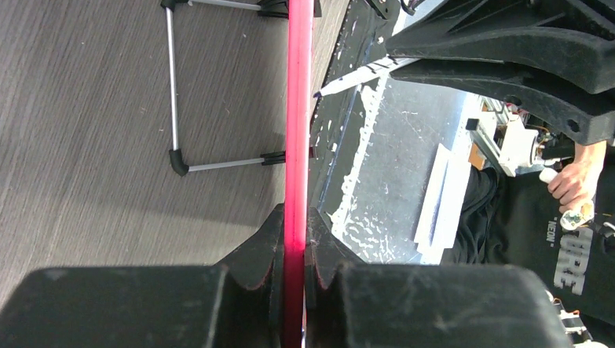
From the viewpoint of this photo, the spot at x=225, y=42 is 0.32 metres away.
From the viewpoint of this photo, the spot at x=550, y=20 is 0.16 metres away.
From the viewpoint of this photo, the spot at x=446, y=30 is 0.20 metres away.
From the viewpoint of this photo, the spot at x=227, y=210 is 0.36 metres away.
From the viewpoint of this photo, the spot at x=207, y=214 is 0.34 metres away.
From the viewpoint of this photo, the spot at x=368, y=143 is 0.53 metres away.
